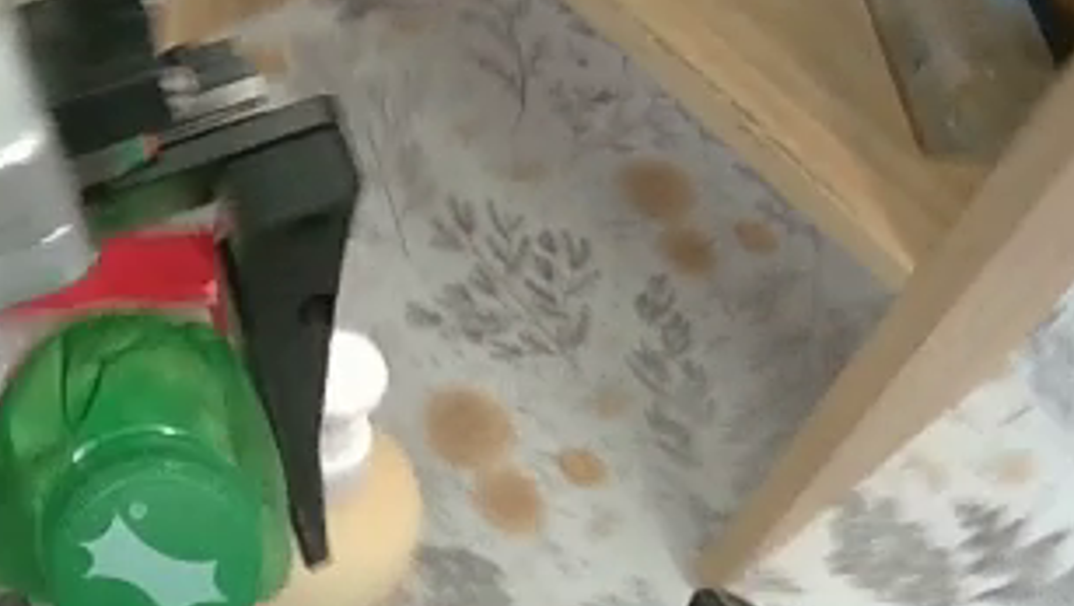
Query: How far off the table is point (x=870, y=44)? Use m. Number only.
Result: 0.214
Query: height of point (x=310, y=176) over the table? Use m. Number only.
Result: 0.344
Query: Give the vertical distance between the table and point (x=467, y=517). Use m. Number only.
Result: 0.000
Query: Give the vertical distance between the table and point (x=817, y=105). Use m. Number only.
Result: 0.214
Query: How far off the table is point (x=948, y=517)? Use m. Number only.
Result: 0.000
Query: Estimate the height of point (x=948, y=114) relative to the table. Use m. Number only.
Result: 0.232
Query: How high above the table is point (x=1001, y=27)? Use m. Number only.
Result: 0.252
